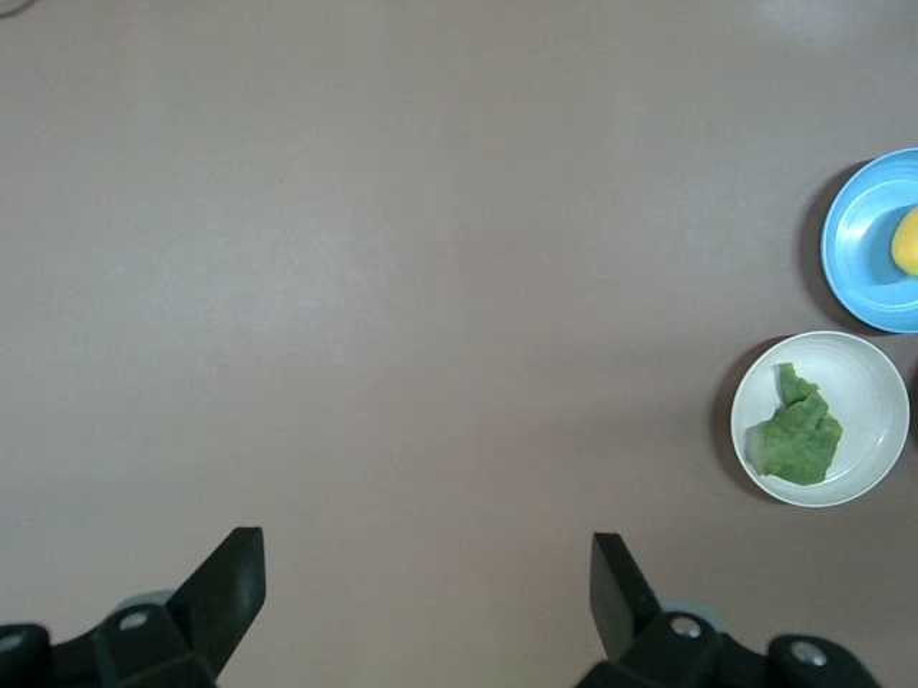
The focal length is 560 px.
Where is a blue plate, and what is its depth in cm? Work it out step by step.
Position in the image: (858, 258)
Endpoints: (869, 162), (869, 326)
Span in the image = 326 - 162 = 164 px
True span ≈ 17.5 cm
Distance = focal length * true span / span in the image = 560 * 17.5 / 164 = 59.8 cm
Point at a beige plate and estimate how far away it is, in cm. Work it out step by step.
Position in the image: (868, 402)
Endpoints: (819, 331), (819, 506)
Span in the image = 506 - 331 = 175 px
True span ≈ 19.8 cm
Distance = focal length * true span / span in the image = 560 * 19.8 / 175 = 63.4 cm
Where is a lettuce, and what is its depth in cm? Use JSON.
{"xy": [799, 427], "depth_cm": 60.6}
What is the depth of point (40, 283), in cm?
61.7
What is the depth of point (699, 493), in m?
0.641
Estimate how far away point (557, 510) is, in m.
0.642
